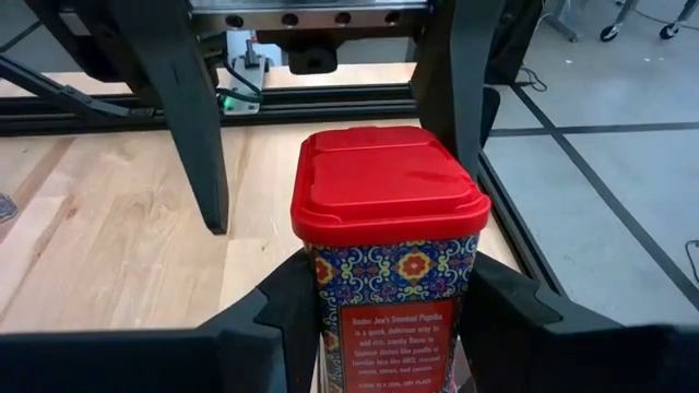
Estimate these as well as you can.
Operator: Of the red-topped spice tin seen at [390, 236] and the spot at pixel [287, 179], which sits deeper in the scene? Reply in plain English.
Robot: For the red-topped spice tin seen at [390, 236] versus the spot at pixel [287, 179], the deeper object is the spot at pixel [287, 179].
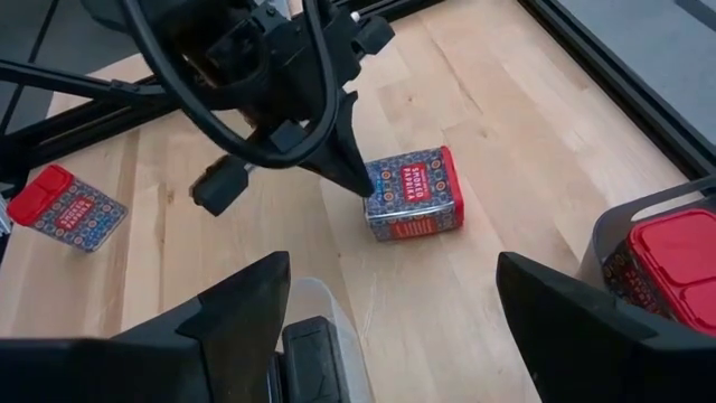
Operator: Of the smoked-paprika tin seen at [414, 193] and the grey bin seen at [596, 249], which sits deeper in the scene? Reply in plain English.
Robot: For the smoked-paprika tin seen at [414, 193] versus the grey bin seen at [596, 249], the deeper object is the smoked-paprika tin.
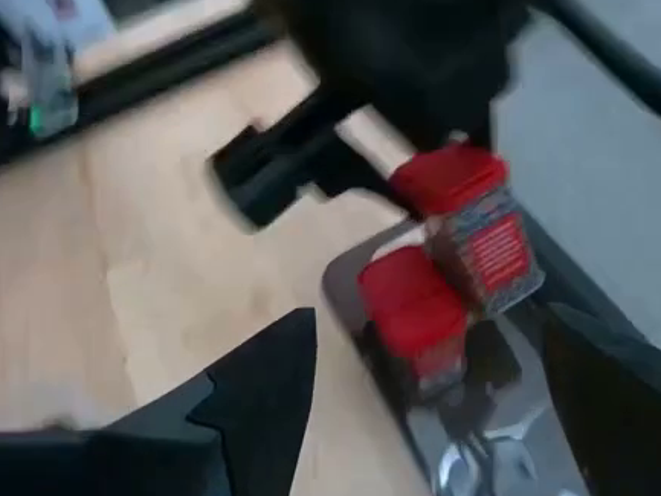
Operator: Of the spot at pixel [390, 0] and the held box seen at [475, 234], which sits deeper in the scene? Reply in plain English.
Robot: For the spot at pixel [390, 0] versus the held box seen at [475, 234], the deeper object is the held box seen at [475, 234].
